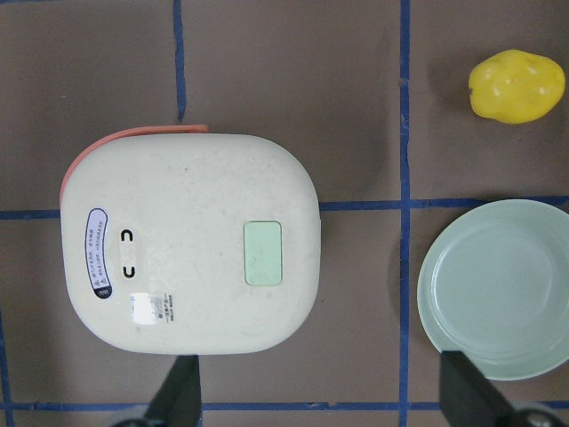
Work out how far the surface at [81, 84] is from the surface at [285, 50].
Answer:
Approx. 0.230 m.
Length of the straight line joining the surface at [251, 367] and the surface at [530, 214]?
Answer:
Approx. 0.355 m.
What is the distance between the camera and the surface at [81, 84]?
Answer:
Approx. 0.455 m.
